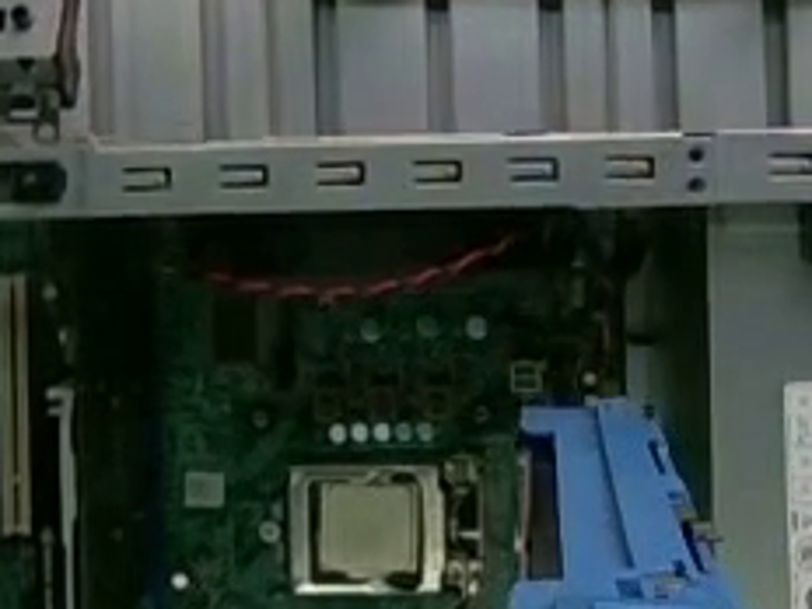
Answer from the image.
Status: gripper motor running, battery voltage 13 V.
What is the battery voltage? The battery voltage is 13 V.
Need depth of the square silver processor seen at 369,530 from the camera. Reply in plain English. Maybe 46.3 centimetres.
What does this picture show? It shows the inside of an open computer, with a green motherboard, a silver processor and a blue plastic part beneath a grey metal bar.
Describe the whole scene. This is a view into an open computer case with a green circuit board inside. A square silver processor sits near the bottom middle, with a blue plastic part to its right. A grey metal bar with slots runs across the case, and a twisted red wire hangs just below it.
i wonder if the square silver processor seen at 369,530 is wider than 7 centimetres no
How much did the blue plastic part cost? I can't tell its price from the photo.
